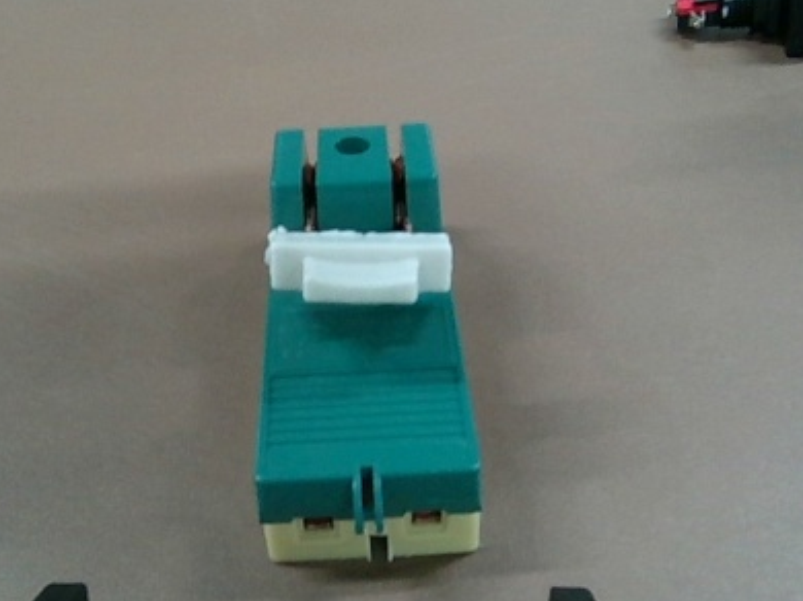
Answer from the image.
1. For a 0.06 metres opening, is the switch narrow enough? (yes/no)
yes
